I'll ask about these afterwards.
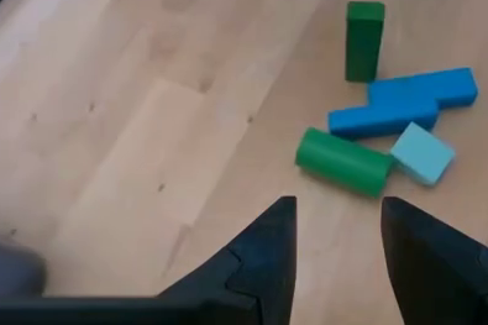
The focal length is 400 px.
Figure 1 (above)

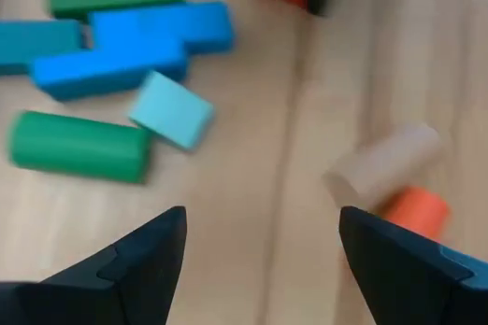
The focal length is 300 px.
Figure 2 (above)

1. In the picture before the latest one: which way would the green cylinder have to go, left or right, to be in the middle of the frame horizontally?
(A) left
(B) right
A
